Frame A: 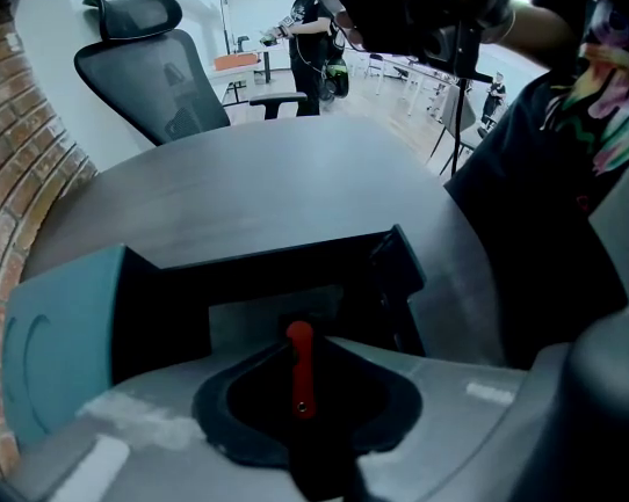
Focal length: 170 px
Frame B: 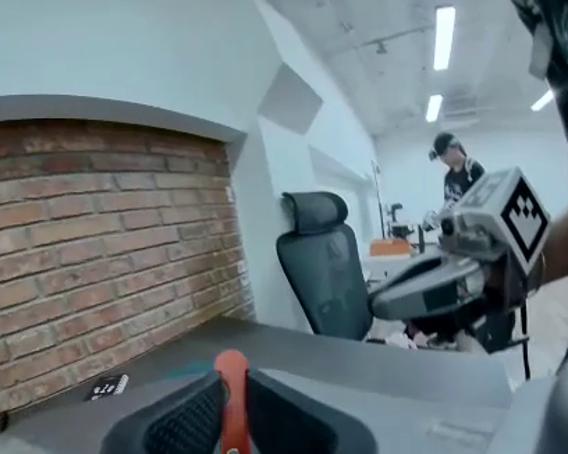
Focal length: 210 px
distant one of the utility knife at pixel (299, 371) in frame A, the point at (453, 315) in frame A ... the point at (453, 315) in frame A
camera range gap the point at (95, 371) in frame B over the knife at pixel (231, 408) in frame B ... 21.6 cm
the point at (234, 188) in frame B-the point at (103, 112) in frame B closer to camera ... the point at (103, 112) in frame B
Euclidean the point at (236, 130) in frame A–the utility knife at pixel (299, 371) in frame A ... 35.1 cm
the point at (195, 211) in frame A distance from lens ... 16.5 cm
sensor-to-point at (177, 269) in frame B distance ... 57.4 cm
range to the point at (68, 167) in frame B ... 34.2 cm
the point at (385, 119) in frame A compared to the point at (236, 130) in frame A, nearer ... the point at (236, 130) in frame A
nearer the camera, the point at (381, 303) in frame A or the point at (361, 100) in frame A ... the point at (381, 303) in frame A
